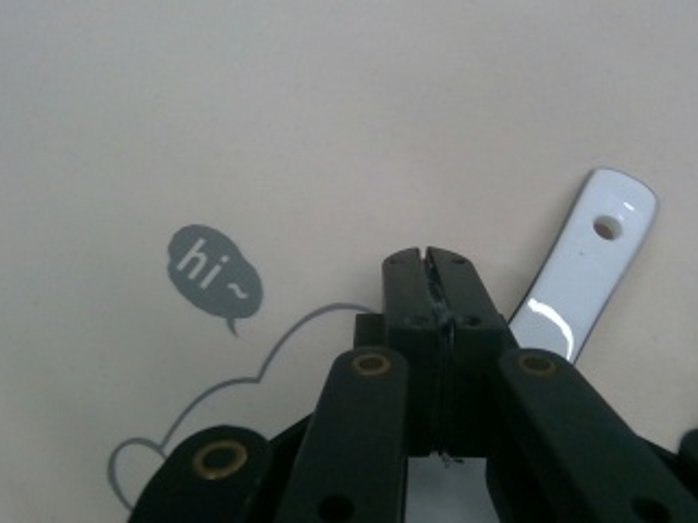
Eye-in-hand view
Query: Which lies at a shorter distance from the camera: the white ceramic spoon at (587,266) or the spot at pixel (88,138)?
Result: white ceramic spoon at (587,266)
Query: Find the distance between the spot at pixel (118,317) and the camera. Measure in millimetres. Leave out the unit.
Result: 127
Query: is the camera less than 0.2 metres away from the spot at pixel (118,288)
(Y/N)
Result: Y.
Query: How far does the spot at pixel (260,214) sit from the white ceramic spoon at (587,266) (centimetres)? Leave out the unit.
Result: 8.4
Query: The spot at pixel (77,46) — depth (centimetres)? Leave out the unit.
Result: 16.1
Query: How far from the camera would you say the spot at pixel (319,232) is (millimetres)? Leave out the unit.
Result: 125
